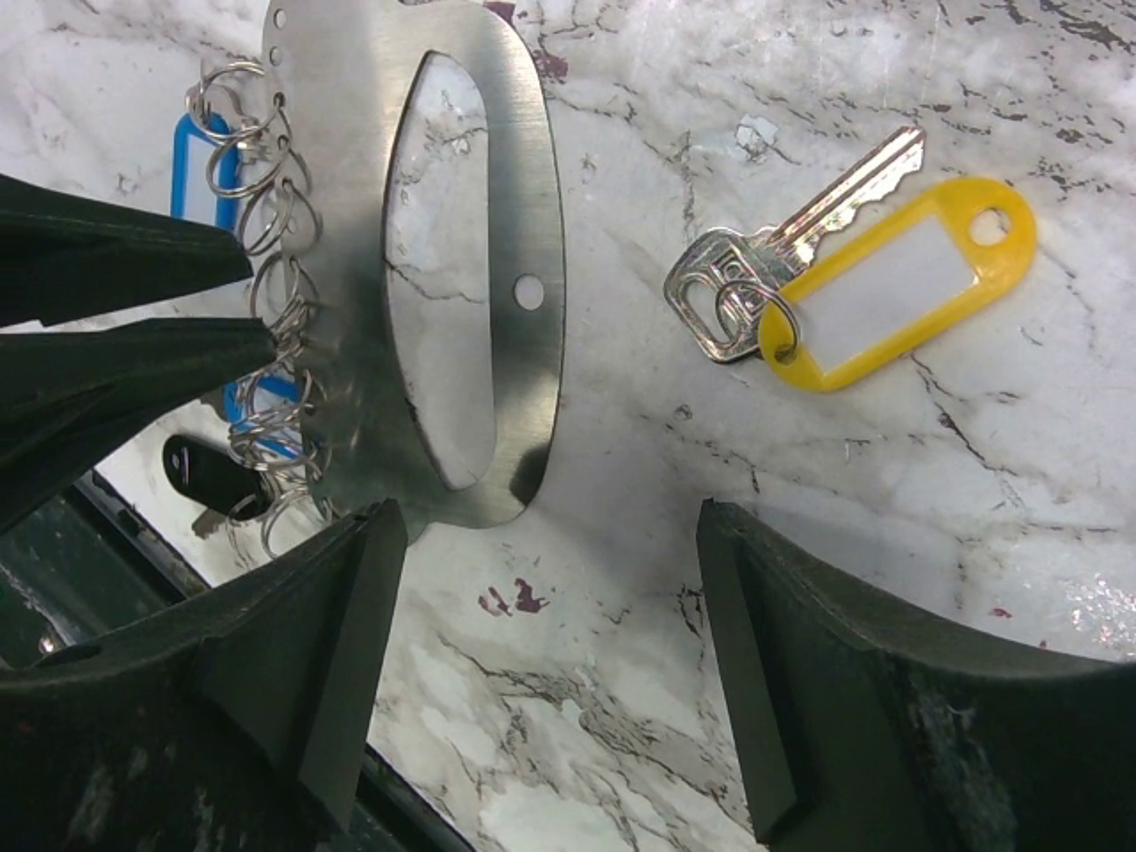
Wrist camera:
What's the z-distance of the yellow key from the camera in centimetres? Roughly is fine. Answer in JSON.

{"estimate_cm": 12}

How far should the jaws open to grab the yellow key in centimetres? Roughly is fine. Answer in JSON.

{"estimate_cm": 2}

